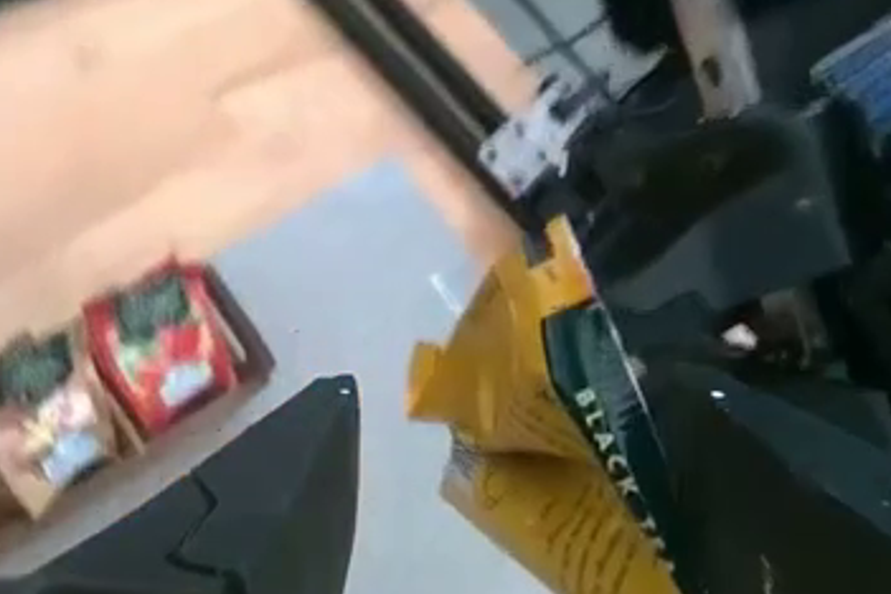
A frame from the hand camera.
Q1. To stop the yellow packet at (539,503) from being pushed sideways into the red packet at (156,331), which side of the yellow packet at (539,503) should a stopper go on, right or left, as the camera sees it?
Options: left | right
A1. left

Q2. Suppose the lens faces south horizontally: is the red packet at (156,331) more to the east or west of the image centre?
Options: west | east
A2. east

